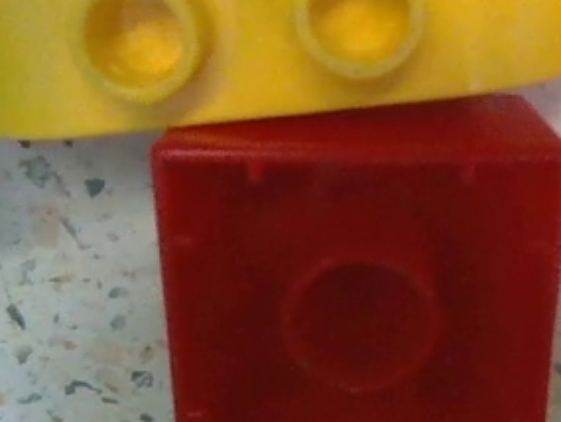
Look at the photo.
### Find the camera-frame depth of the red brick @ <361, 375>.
62 millimeters.

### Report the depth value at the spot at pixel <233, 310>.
The camera is 63 millimeters from the spot at pixel <233, 310>.

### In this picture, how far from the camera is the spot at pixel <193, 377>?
65 millimeters.

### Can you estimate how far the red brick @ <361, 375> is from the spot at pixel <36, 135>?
Around 33 millimeters.

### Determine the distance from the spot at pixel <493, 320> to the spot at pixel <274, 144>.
About 22 millimeters.

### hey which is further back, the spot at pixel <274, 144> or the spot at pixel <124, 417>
The farther one is the spot at pixel <124, 417>.

